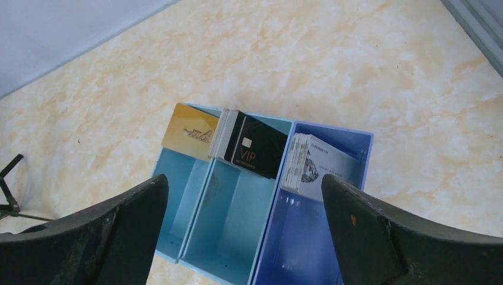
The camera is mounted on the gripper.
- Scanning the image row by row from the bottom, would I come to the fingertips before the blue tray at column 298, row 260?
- no
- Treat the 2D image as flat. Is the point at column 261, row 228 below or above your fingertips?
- below
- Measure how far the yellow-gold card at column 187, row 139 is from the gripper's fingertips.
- 169 millimeters
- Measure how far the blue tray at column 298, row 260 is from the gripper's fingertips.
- 183 millimeters
